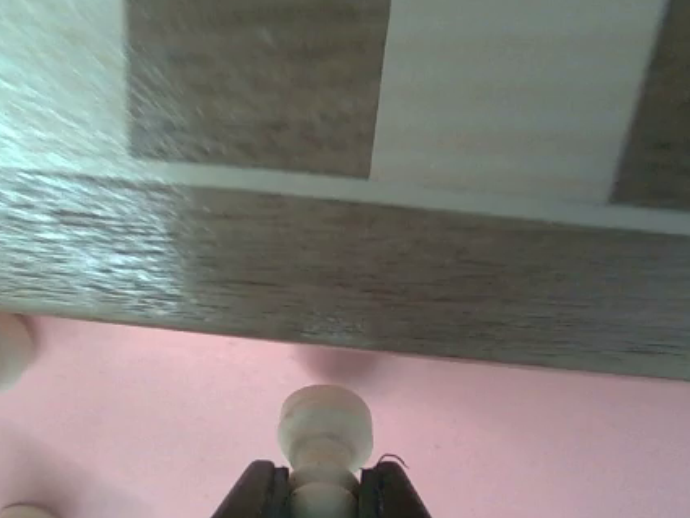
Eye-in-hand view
Operator: Distance of point (168, 169) from the lens?
(a) 4.1cm
(b) 8.1cm
Robot: b
Operator: Camera-to-point (476, 499) range?
(a) 13.1cm
(b) 6.8cm
(c) 25.5cm
(d) 3.5cm
Robot: a
Operator: What's farther from the viewpoint: point (219, 359) or point (85, 124)?
(a) point (85, 124)
(b) point (219, 359)
Robot: b
Operator: Which of point (213, 122) and point (150, 515) is the camera farther from?
(a) point (213, 122)
(b) point (150, 515)
Robot: b
Operator: Not the pixel distance, the real one: how far is point (60, 182) from point (85, 124)?
Robot: 0.9cm.
